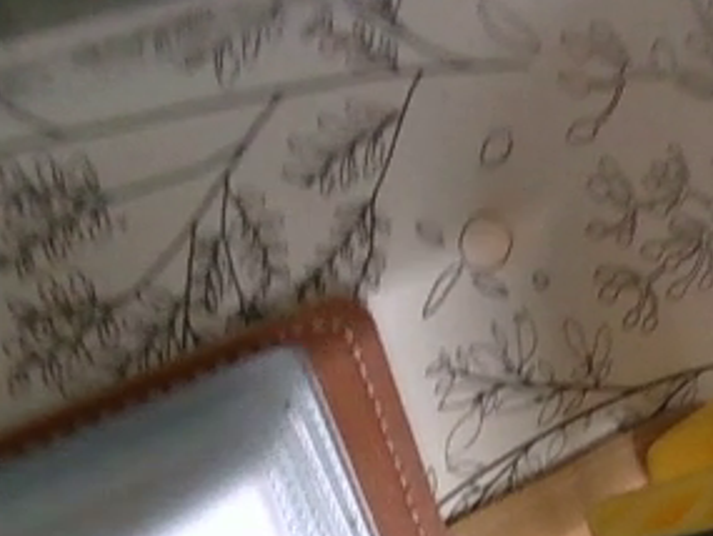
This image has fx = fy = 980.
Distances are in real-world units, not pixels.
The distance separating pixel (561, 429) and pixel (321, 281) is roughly 5 cm.
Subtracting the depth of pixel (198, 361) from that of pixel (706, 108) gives 3 cm.
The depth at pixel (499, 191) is 15 cm.
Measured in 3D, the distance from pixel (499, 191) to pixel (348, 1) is 3 cm.
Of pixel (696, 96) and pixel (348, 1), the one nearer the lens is pixel (348, 1).
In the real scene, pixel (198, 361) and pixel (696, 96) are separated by 9 cm, point to point.
